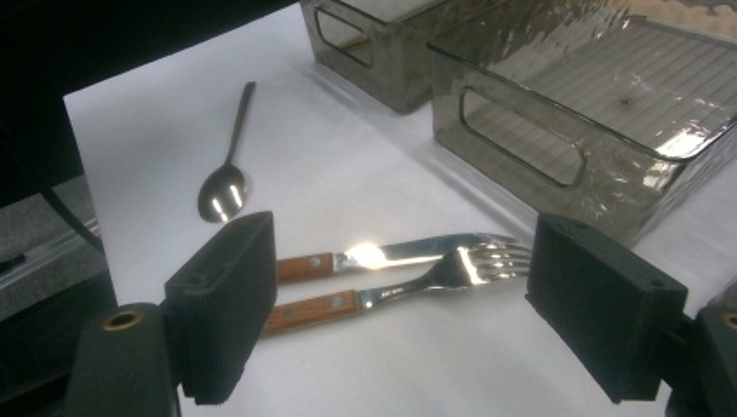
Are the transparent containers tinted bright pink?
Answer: No, they are tinted greyish-brown.
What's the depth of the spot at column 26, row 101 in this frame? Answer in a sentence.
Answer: The spot at column 26, row 101 sits about 102cm away.
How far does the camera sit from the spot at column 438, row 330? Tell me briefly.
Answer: 19cm, roughly.
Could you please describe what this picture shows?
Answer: Two dark gripper fingers frame a white surface holding a metal spoon, a knife and a fork with brown handles, and two tinted transparent containers.
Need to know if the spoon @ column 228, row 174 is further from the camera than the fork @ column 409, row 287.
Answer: Yes.
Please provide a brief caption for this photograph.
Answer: Cutlery and clear bins on a white surface
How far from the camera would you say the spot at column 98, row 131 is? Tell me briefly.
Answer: About 37cm.
